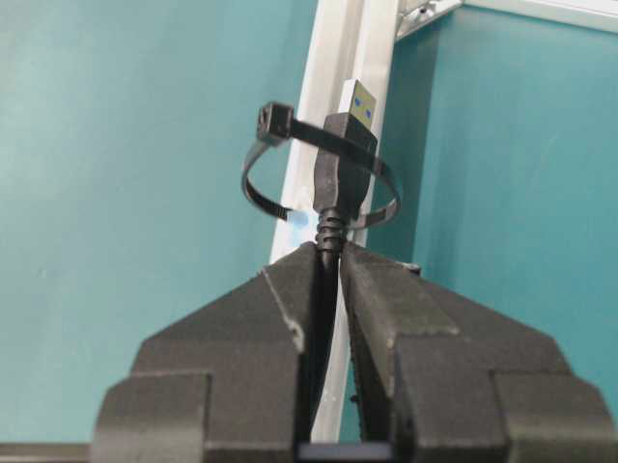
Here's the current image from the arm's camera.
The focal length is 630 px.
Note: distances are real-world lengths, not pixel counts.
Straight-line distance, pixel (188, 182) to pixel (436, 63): 111 millimeters.
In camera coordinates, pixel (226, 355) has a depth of 75 millimeters.
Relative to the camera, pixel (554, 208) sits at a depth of 236 millimeters.
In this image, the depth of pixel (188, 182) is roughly 229 millimeters.
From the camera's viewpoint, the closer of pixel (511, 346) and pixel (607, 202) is pixel (511, 346).
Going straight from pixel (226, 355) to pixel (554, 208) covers 193 millimeters.
